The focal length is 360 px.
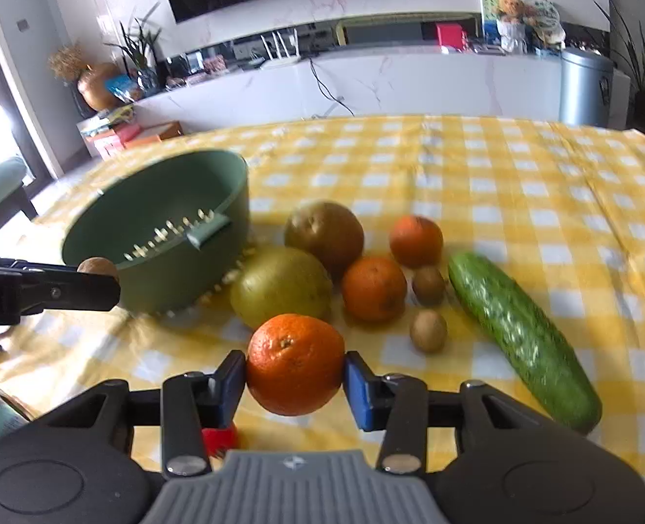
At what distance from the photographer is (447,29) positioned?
1.44 m

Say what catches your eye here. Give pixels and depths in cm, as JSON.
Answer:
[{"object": "cucumber", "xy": [526, 335], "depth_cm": 19.3}]

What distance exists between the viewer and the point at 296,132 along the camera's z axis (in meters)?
0.57

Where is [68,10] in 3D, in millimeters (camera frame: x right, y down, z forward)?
(-1817, -1894, 1721)

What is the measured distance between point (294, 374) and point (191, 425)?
61 mm

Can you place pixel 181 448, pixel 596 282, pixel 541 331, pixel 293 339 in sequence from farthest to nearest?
pixel 596 282 > pixel 541 331 > pixel 293 339 > pixel 181 448

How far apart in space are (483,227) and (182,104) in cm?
203.4

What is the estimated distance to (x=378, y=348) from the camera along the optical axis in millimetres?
246

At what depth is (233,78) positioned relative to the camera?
1.72m

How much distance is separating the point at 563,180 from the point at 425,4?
5.303 ft

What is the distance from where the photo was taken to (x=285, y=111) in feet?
5.85

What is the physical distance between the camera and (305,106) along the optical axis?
174.0 centimetres

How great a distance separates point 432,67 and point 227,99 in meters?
1.08

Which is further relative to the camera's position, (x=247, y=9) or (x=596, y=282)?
(x=247, y=9)

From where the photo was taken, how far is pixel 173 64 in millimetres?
2006

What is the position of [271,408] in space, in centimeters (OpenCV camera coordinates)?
(-1.9, 5.8, 13.5)

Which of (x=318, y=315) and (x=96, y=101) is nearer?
(x=318, y=315)

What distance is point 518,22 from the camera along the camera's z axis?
127.1cm
